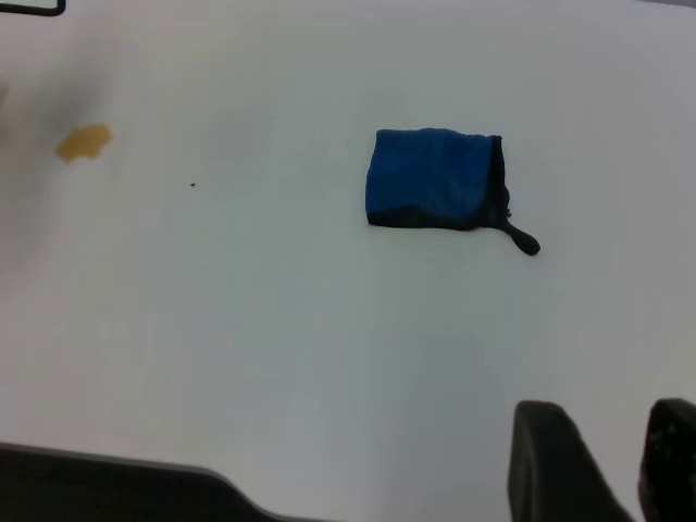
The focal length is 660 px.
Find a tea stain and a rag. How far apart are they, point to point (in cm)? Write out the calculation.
Tea stain: at (83, 143), depth ≈ 62.1 cm
Rag: at (435, 179), depth ≈ 58.6 cm
Gap in the image plane ≈ 32.6 cm
Depth gap = 62.1 - 58.6 = 3.5 cm
Total distance = √(gap in the image plane² + depth gap²) = √(32.6² + 3.5²) = 32.8 cm
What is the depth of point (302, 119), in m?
0.644
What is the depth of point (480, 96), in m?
0.665
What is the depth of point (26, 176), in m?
0.598
